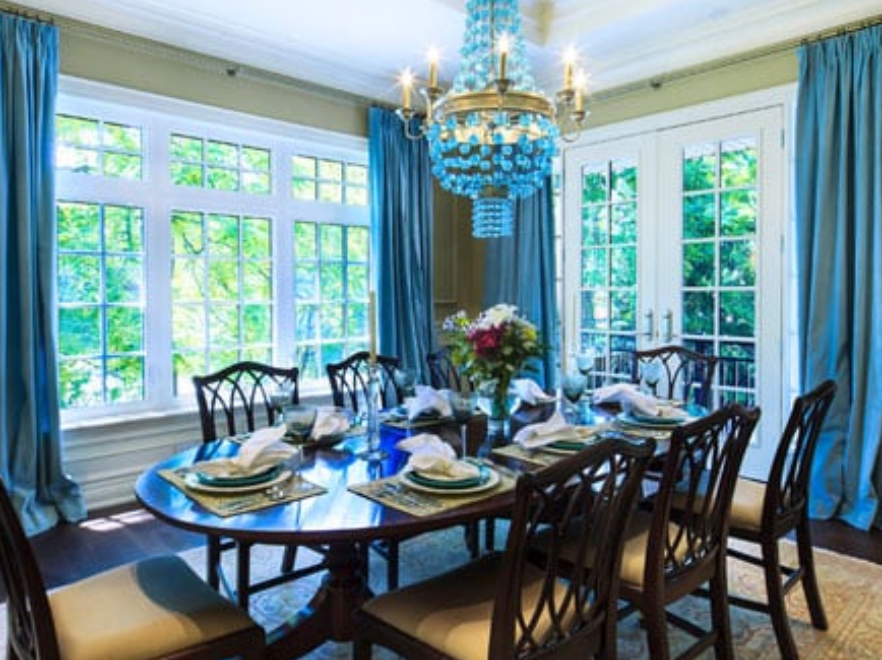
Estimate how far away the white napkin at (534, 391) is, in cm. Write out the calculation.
Opposite edges: (517, 378), (544, 403)
Physical size ≈ 16.7 cm
Apparent size = sqrt((544 - 517)^2 + (403 - 378)^2) = 37 px
Focal length ≈ 630 px
Distance from the camera = focal length * physical size / apparent size = 630 * 16.7 / 37 = 284.4 cm
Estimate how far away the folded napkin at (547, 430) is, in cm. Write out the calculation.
Opposite edges: (517, 444), (566, 418)
Physical size ≈ 18.5 cm
Apparent size = sqrt((566 - 517)^2 + (444 - 418)^2) = 55 px
Distance from the camera = focal length * physical size / apparent size = 630 * 18.5 / 55 = 211.9 cm
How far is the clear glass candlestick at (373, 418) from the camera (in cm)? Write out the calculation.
Opposite edges: (372, 375), (371, 462)
Physical size ≈ 29.4 cm
Apparent size = sqrt((372 - 371)^2 + (462 - 375)^2) = 87 px
Distance from the camera = focal length * physical size / apparent size = 630 * 29.4 / 87 = 212.9 cm
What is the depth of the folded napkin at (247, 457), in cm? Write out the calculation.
Opposite edges: (195, 471), (285, 430)
Physical size ≈ 28.5 cm
Apparent size = sqrt((285 - 195)^2 + (471 - 430)^2) = 99 px
Distance from the camera = focal length * physical size / apparent size = 630 * 28.5 / 99 = 181.4 cm
